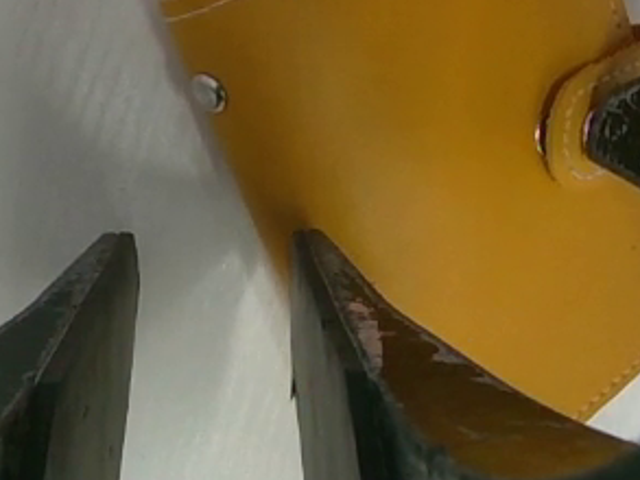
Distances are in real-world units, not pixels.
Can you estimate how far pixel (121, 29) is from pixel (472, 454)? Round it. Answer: 10 cm.
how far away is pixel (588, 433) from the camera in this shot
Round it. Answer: 8 cm.
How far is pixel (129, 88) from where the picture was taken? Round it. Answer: 15 cm.
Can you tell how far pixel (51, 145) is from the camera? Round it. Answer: 14 cm.
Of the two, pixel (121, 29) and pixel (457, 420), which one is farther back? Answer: Pixel (121, 29).
